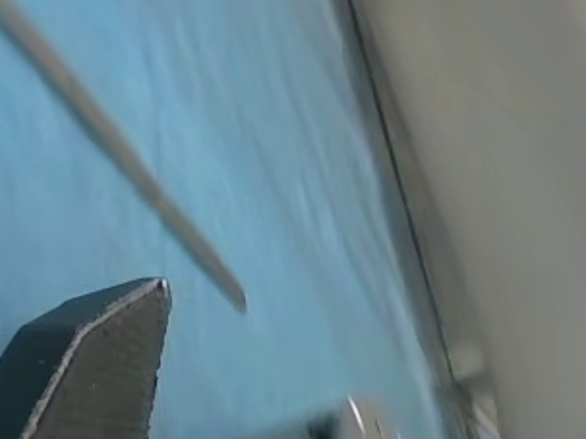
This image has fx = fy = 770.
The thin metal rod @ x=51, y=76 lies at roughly 6 inches from the camera.
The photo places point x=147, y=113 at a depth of 8 inches.
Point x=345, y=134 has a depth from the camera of 21 inches.
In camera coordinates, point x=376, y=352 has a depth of 15 inches.
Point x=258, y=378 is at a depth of 8 inches.
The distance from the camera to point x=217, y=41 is 11 inches.
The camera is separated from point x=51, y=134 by 6 inches.
